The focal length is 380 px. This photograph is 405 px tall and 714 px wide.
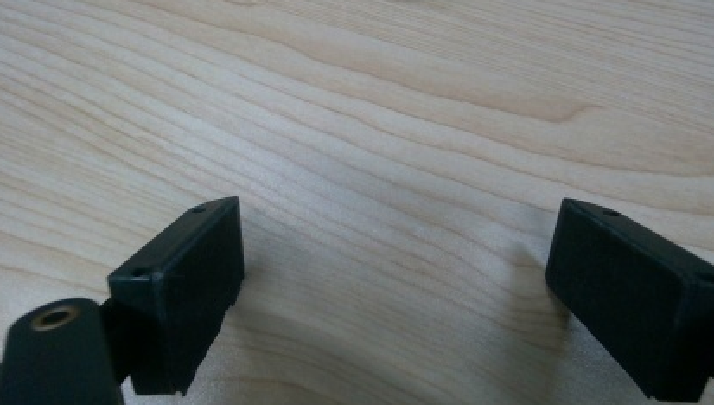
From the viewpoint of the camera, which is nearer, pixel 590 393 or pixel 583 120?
pixel 590 393

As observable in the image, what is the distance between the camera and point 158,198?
11.3 centimetres

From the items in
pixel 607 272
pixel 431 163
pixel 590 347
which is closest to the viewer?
pixel 607 272

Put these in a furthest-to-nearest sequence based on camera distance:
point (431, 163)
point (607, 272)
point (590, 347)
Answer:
point (431, 163)
point (590, 347)
point (607, 272)

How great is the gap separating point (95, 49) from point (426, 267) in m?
0.147

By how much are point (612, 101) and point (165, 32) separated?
0.167m

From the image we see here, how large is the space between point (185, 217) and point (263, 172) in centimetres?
4.1

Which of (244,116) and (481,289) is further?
(244,116)

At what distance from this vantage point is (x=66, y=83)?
0.441 feet

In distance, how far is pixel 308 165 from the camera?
4.62 inches

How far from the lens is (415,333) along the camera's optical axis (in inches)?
3.80

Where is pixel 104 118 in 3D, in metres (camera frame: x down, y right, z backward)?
(-0.029, -0.086, -0.127)

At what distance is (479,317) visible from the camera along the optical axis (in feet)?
0.322

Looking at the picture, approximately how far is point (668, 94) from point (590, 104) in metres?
0.029

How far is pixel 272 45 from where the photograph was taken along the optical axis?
0.466ft

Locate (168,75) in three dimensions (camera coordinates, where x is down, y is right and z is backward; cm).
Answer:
(-4.6, -6.8, -13.6)

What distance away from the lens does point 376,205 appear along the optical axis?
0.364 feet

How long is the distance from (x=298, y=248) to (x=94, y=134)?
0.268ft

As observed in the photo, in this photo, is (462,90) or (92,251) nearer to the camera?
(92,251)

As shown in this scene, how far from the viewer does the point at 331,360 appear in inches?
3.71

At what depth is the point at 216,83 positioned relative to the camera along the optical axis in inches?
5.26

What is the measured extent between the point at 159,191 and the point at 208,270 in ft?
0.179

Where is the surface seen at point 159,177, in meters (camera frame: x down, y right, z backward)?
(-0.008, -0.061, -0.116)
